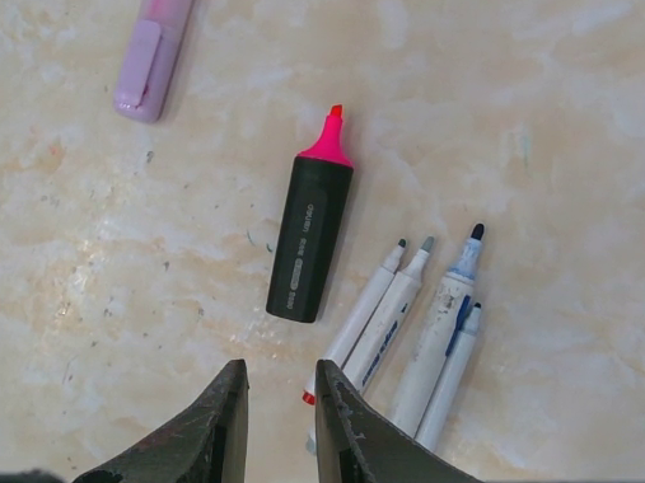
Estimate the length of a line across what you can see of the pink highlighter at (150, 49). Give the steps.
Physical size: about 2.2 cm
Opposite edges: (130, 44), (176, 57)
Size in the image = sqrt((176 - 130)^2 + (57 - 44)^2) = 48 px
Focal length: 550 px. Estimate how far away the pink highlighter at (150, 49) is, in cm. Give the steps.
Distance from the camera = focal length * physical size / size in the image = 550 * 2.2 / 48 = 25.2 cm
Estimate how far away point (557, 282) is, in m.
0.24
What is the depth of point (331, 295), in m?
0.26
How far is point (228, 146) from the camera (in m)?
0.27
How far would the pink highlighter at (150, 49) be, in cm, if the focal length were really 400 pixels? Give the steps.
Distance from the camera = focal length * physical size / size in the image = 400 * 2.2 / 48 = 18.3 cm
